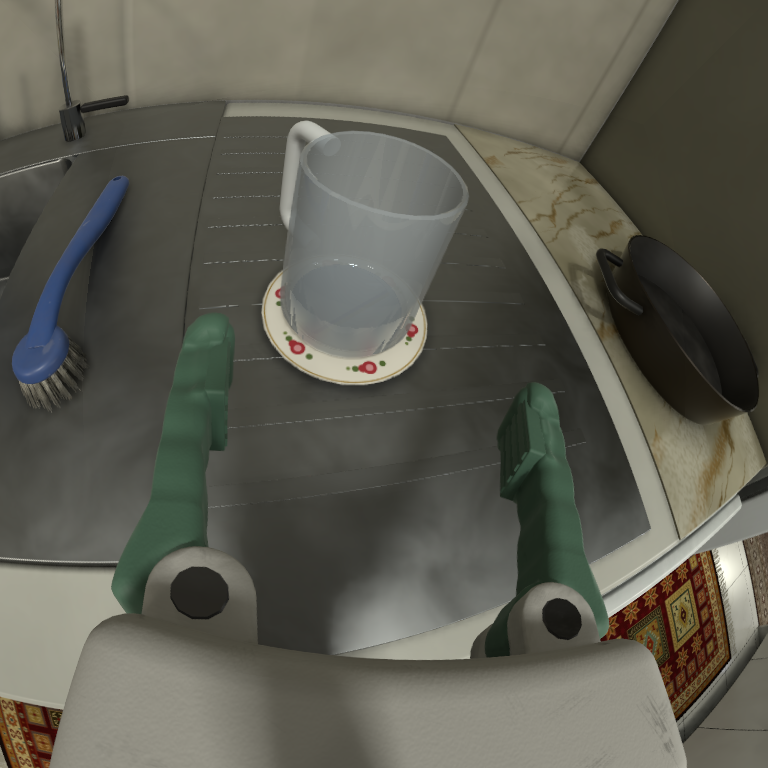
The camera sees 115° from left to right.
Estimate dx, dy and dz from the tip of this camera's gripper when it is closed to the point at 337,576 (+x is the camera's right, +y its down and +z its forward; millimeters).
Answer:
(-22, 102, 47)

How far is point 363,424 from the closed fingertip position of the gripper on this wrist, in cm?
9.9

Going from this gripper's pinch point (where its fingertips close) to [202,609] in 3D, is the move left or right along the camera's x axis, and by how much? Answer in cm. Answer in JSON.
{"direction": "left", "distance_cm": 2.4}

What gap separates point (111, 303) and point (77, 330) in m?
0.03

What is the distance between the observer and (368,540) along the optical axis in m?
0.20

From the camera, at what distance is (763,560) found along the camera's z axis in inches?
54.54

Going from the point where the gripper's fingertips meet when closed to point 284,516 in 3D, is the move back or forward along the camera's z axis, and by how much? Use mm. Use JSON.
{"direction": "forward", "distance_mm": 56}

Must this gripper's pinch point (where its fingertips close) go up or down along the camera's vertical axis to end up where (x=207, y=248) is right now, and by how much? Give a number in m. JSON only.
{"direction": "up", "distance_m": 0.106}

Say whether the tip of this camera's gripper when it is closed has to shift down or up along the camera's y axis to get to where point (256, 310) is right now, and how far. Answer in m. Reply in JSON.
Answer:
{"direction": "up", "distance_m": 0.050}

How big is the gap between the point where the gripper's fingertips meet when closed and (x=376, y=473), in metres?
0.10

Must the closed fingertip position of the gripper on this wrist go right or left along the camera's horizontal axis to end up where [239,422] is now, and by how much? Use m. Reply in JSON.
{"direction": "left", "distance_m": 0.081}

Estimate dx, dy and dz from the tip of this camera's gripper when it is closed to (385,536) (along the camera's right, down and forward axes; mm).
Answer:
(3, 85, 65)

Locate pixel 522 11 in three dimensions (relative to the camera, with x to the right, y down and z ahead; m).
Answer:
(0.205, -0.552, 0.350)

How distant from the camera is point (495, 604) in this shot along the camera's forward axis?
19.3 cm

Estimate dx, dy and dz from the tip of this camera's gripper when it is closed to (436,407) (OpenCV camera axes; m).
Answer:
(0.037, 0.016, 0.113)

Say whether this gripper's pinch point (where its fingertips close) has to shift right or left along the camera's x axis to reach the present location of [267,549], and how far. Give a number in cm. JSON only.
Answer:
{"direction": "left", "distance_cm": 5.8}

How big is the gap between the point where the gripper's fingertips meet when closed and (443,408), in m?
0.12

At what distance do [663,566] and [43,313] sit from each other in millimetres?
553

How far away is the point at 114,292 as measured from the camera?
0.23m

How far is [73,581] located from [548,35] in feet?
2.68
